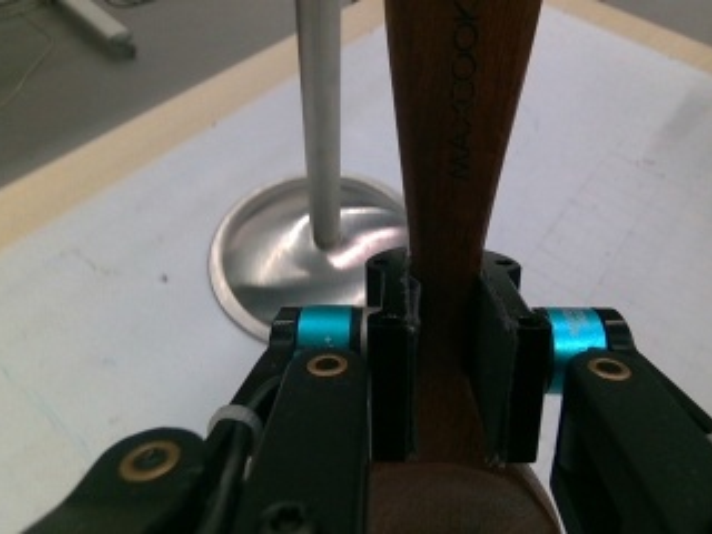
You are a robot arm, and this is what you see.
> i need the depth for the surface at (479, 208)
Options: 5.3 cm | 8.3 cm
8.3 cm
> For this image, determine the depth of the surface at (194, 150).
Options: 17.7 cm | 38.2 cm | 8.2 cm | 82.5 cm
38.2 cm
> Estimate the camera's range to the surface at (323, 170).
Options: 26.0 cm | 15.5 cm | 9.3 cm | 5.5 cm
26.0 cm
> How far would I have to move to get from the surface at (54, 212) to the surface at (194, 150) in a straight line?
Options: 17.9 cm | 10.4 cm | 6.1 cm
10.4 cm
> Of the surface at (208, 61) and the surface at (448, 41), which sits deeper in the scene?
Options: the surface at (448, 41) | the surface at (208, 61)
the surface at (208, 61)
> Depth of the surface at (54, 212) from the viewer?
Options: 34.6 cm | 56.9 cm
34.6 cm
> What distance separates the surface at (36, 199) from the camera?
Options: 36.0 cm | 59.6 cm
36.0 cm
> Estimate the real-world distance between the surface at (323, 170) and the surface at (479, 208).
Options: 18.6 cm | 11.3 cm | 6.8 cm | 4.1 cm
18.6 cm
